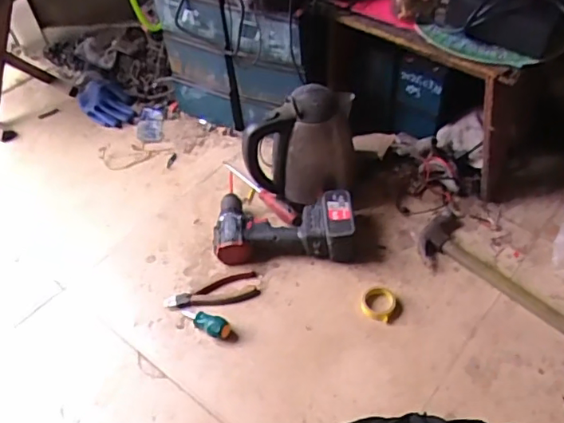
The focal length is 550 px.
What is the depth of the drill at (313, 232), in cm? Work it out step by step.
Edge pixels: (213, 230), (355, 227)
Real size across the view ≈ 25.2 cm
Size in the image = √((355 - 213)² + (230 - 227)²) = 142 px
Depth = focal length × real size / size in the image = 550 × 25.2 / 142 = 97.6 cm
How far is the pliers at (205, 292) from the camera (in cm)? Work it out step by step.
Edge pixels: (164, 301), (257, 278)
Real size across the view ≈ 16.0 cm
Size in the image = √((257 - 164)² + (301 - 278)²) = 96 px
Depth = focal length × real size / size in the image = 550 × 16.0 / 96 = 91.7 cm
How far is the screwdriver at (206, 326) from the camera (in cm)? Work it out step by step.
Edge pixels: (180, 312), (232, 332)
Real size across the view ≈ 8.9 cm
Size in the image = √((232 - 180)² + (332 - 312)²) = 56 px
Depth = focal length × real size / size in the image = 550 × 8.9 / 56 = 87.4 cm
